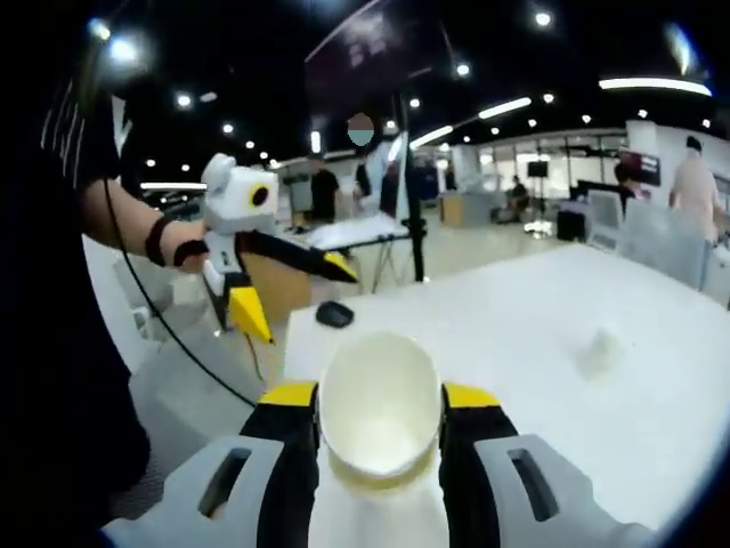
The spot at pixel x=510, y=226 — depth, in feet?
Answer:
15.6 ft.
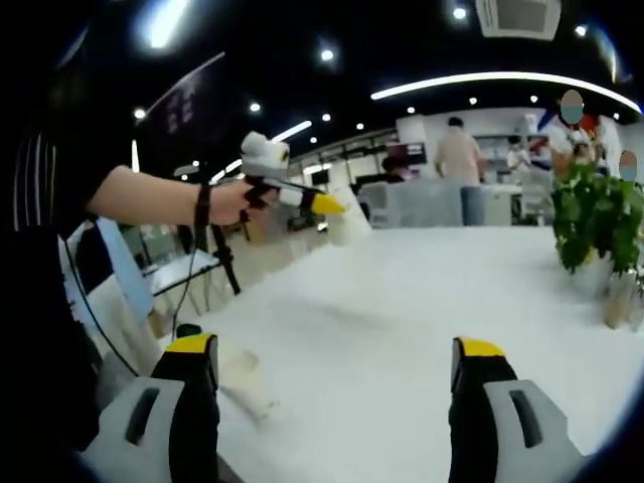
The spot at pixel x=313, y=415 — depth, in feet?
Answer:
0.8 ft.
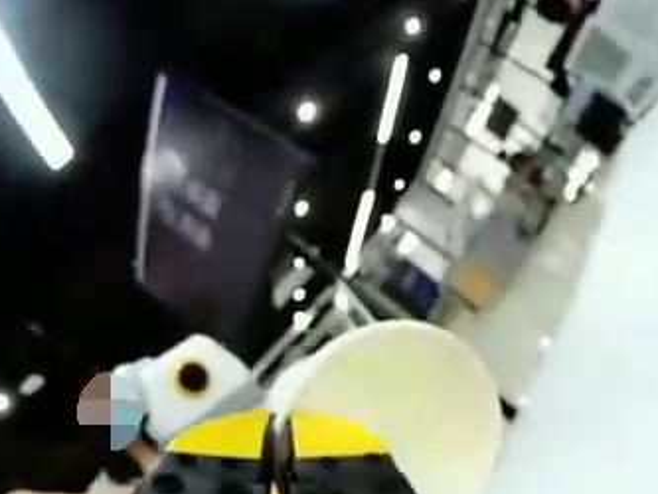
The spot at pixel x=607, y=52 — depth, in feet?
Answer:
5.1 ft.
